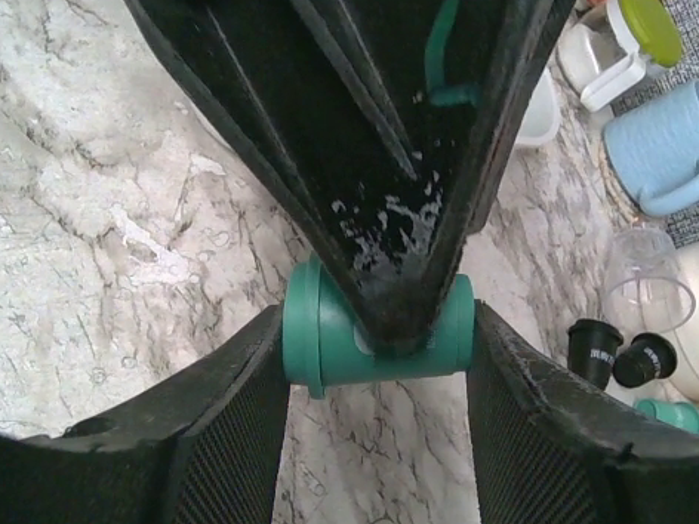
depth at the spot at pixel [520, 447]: 87 mm
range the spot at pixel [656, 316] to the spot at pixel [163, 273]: 375 mm
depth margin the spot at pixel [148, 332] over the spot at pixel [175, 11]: 164 mm
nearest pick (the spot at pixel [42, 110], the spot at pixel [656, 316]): the spot at pixel [42, 110]
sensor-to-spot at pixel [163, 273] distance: 263 mm
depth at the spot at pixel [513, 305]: 385 mm
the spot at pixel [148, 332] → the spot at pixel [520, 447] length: 198 mm
